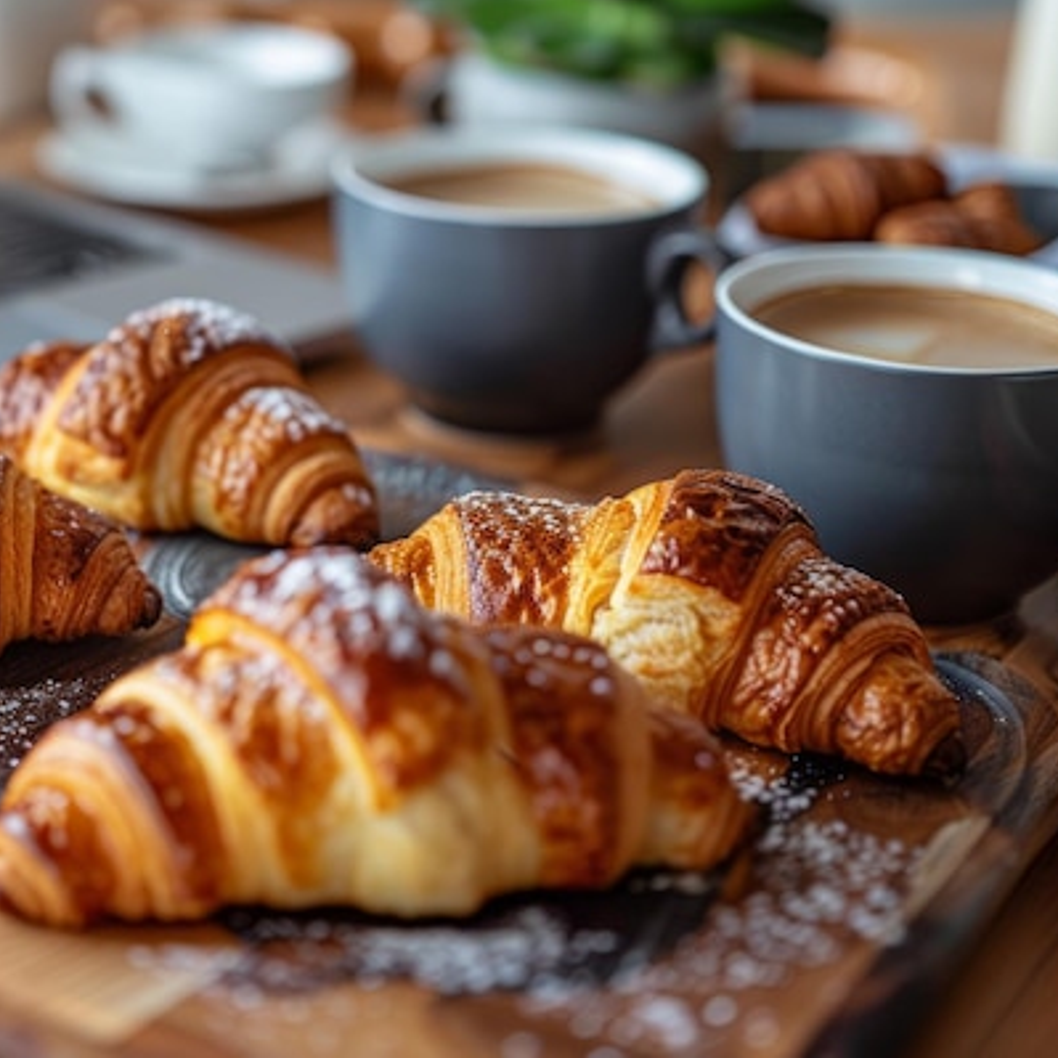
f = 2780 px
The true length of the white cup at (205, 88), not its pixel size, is 113 millimeters.
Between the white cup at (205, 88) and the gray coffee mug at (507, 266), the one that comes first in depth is the gray coffee mug.
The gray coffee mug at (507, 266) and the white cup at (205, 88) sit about 248 millimeters from each other.
